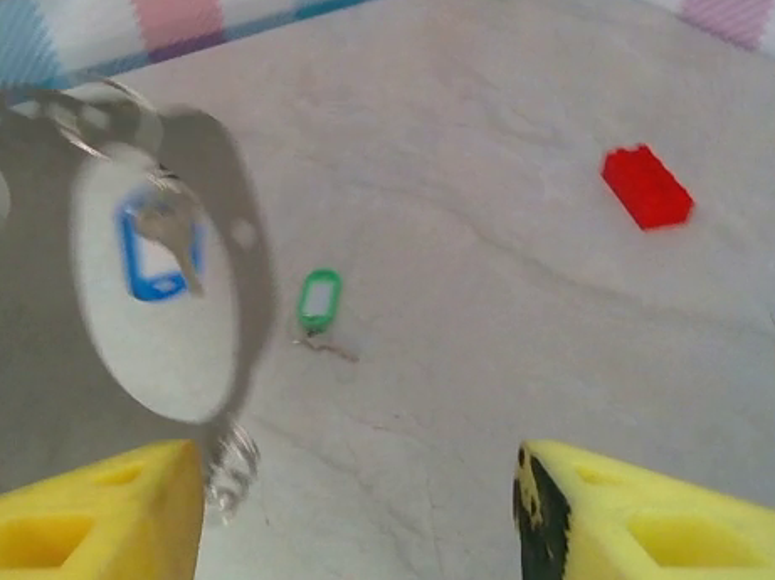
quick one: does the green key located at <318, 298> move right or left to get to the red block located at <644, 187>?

right

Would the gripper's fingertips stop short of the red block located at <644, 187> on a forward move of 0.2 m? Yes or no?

Yes

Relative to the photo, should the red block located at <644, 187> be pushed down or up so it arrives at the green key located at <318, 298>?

down

